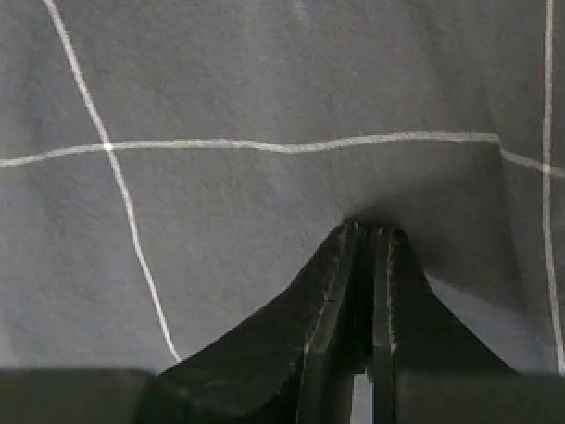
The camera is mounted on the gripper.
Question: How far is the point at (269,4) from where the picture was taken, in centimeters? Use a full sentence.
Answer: Looking through the camera, the point at (269,4) is about 12.4 centimeters away.

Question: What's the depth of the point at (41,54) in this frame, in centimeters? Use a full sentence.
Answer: Relative to the camera, the point at (41,54) sits at a depth of 14.7 centimeters.

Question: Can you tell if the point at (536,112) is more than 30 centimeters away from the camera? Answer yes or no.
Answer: no

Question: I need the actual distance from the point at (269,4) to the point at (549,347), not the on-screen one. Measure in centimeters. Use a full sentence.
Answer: The actual distance between the point at (269,4) and the point at (549,347) is close to 8.4 centimeters.

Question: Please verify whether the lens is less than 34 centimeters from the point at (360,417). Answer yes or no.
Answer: yes

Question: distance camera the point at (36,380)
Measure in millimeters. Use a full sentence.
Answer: The camera sees the point at (36,380) at a depth of 37 millimeters.

